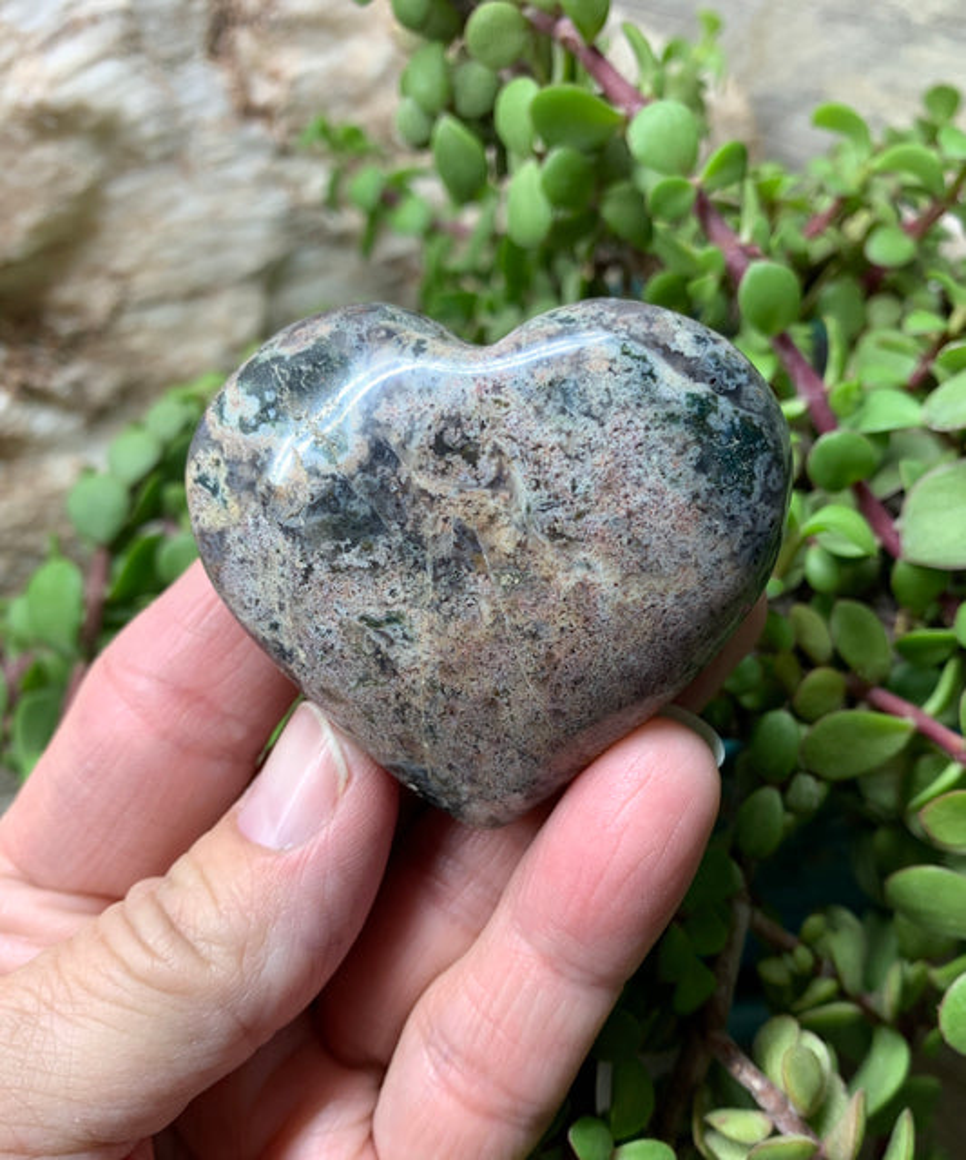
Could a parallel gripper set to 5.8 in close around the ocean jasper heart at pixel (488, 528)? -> yes
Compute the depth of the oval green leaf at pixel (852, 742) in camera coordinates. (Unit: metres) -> It's 0.213 m away.
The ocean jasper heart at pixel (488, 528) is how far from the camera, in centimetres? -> Around 18.9 cm.
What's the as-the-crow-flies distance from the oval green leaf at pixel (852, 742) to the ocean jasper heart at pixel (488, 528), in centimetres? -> ~5.6 cm
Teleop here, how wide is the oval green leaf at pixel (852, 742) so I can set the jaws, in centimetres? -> Somewhere near 0.8 cm.
